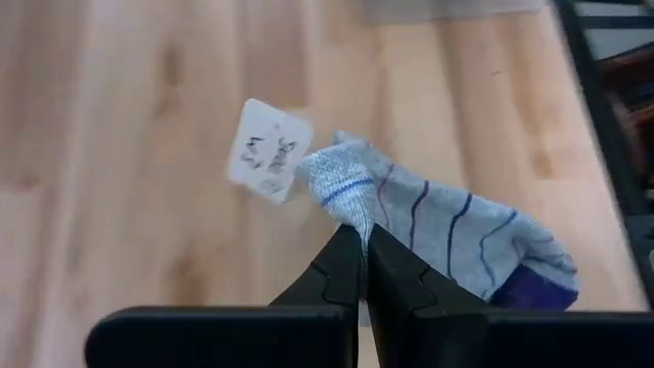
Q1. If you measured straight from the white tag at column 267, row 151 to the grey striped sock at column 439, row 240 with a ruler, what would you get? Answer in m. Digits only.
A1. 0.108

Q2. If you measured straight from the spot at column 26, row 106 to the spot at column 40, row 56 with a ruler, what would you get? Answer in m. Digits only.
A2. 0.033

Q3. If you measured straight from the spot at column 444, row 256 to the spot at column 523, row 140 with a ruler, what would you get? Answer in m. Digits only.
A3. 0.127

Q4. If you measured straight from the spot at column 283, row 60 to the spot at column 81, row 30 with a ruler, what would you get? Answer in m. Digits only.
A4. 0.124

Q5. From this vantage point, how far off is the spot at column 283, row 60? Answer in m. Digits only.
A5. 0.216

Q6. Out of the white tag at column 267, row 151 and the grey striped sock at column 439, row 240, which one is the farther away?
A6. white tag

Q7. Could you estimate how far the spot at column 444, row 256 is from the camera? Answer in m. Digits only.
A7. 0.143

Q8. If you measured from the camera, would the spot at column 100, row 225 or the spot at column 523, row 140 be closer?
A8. spot at column 100, row 225

